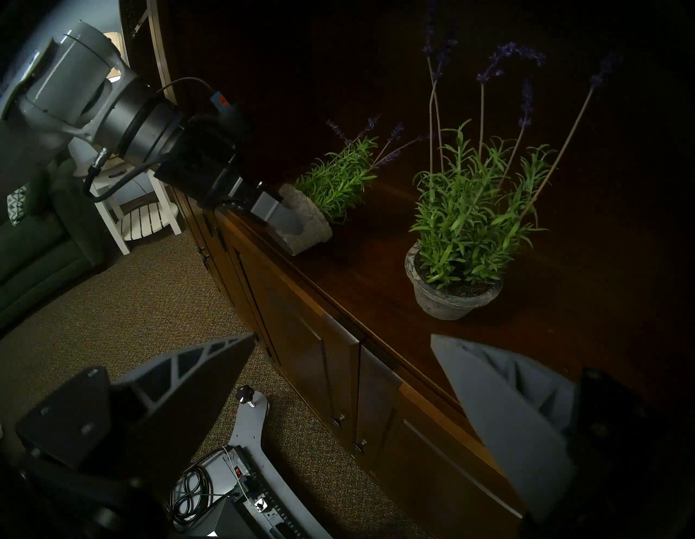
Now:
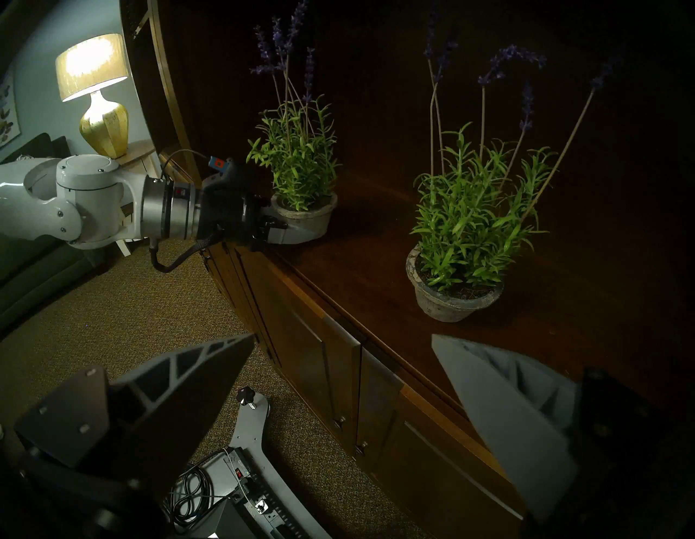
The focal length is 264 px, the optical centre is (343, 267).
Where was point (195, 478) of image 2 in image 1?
[194, 477]
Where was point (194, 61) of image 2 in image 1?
[193, 59]
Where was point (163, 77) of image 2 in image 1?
[162, 76]
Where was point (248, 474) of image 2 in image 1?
[247, 472]
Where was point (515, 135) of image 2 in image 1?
[514, 133]
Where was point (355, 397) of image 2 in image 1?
[354, 395]
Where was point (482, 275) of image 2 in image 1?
[481, 272]
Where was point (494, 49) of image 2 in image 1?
[493, 47]
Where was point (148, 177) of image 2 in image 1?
moved
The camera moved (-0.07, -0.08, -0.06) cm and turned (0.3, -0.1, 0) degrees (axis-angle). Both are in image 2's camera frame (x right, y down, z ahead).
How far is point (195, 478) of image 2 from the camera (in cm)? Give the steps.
In image 1: (194, 477)
Lens distortion: too large to triangulate
Depth by eye ~ 67.3 cm
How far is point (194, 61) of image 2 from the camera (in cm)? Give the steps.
In image 1: (193, 59)
Lens distortion: too large to triangulate
Depth by eye ~ 36.7 cm
